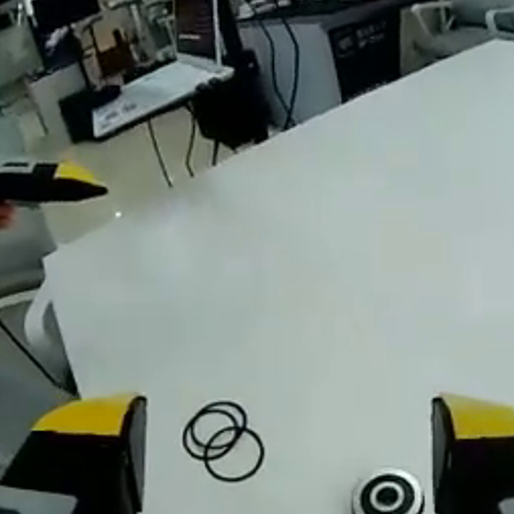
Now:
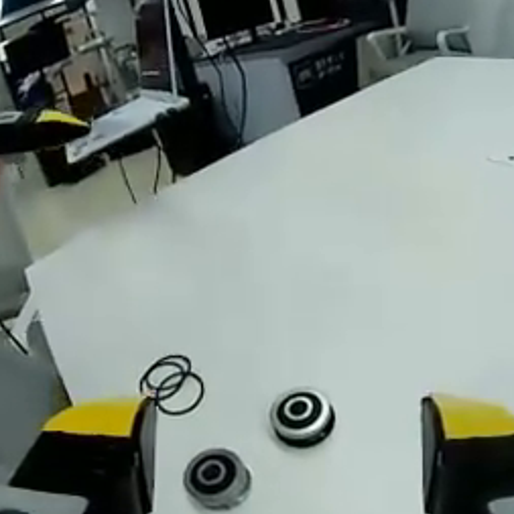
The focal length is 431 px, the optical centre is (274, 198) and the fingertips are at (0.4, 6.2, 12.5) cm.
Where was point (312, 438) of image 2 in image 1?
out of view
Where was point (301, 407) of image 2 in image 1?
[390, 495]
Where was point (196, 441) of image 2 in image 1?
out of view
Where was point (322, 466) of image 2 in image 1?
out of view
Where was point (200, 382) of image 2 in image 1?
[258, 443]
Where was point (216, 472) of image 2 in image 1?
out of view
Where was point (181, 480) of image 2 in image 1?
out of view
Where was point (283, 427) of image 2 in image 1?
out of view
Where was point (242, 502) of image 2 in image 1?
out of view
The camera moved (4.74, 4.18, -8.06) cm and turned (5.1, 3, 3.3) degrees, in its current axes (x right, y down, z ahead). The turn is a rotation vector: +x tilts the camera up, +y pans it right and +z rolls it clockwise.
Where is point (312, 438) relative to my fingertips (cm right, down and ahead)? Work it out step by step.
Same point in image 1: out of view, so can't triangulate
Depth ≈ 25.2 cm
Right of the camera ≈ 2.5 cm
Down from the camera ≈ 15.8 cm
From the fingertips = (right, down, depth) - fingertips = (2.5, 15.8, 25.2) - (0.4, 6.2, 12.5) = (2.1, 9.6, 12.7) cm
Between the fingers? no
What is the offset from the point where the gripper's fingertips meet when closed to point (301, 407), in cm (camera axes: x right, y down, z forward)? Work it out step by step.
Same point in image 1: (390, 495)
Lens distortion: too large to triangulate
Depth ≈ 26.5 cm
Right of the camera ≈ 1.8 cm
Down from the camera ≈ 14.0 cm
From the fingertips = (right, down, depth) - fingertips = (1.8, 14.0, 26.5) - (0.4, 6.2, 12.5) = (1.4, 7.8, 14.0) cm
Between the fingers? no
